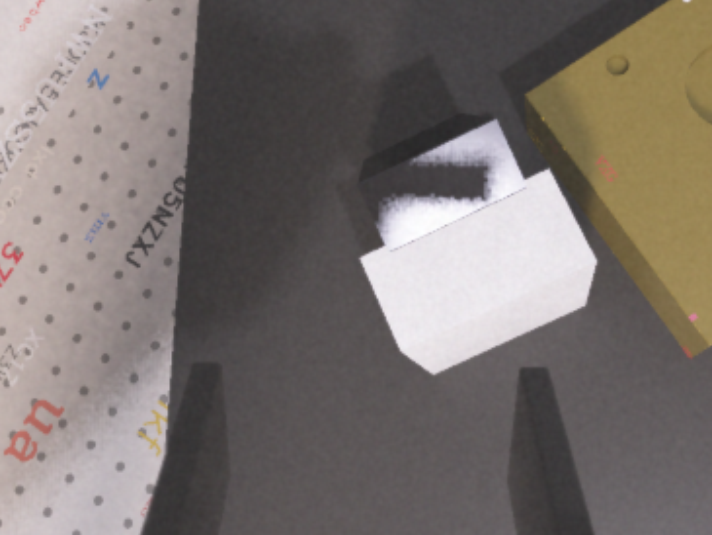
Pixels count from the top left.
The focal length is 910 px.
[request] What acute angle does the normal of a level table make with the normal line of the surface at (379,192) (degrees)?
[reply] 24
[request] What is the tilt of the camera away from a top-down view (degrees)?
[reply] 16
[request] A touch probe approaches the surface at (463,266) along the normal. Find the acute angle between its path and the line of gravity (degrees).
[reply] 0
